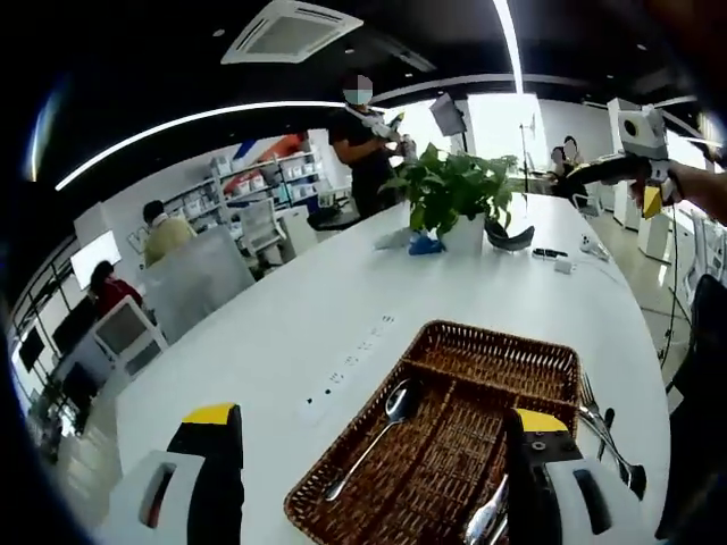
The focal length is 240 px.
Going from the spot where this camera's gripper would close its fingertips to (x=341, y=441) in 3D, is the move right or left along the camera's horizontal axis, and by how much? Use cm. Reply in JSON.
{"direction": "left", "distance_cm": 3.8}

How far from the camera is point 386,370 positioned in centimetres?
37.4

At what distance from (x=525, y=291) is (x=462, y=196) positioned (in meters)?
0.278

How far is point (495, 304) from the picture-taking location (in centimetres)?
45.7

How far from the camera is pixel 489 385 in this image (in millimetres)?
254

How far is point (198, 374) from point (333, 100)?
17.170ft

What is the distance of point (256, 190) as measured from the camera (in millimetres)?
4227

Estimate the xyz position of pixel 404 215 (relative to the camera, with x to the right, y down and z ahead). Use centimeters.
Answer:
(14.8, -42.5, 122.4)

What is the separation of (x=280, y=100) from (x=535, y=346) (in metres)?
4.558

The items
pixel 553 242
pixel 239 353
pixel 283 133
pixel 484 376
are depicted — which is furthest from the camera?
pixel 283 133

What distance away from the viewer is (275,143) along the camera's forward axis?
4373 millimetres

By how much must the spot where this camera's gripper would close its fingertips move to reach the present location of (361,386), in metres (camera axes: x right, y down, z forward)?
(-0.022, 0.093, 0.231)

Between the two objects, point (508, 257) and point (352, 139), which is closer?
point (508, 257)

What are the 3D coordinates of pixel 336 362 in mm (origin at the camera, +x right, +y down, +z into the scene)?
(-72, 120, 409)

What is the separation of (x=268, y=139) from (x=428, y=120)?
3646 mm

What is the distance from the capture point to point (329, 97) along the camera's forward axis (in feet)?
11.489

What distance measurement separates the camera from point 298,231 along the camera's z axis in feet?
9.036

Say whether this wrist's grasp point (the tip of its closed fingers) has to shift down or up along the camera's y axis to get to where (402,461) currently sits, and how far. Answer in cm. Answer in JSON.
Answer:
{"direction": "down", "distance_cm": 14.7}

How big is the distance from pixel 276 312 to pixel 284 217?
2388mm

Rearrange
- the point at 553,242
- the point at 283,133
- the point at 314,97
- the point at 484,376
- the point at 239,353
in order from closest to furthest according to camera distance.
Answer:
the point at 484,376
the point at 239,353
the point at 553,242
the point at 314,97
the point at 283,133

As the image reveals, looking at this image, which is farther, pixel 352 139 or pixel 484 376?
pixel 352 139

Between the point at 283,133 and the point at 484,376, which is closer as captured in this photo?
the point at 484,376

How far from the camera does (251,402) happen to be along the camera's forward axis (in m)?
0.351

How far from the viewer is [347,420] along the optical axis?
30.5 cm

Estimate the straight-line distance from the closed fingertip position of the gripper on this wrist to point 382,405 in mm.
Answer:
196

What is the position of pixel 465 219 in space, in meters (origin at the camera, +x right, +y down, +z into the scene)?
(0.250, -0.214, 0.627)

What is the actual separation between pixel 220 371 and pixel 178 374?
0.556 ft
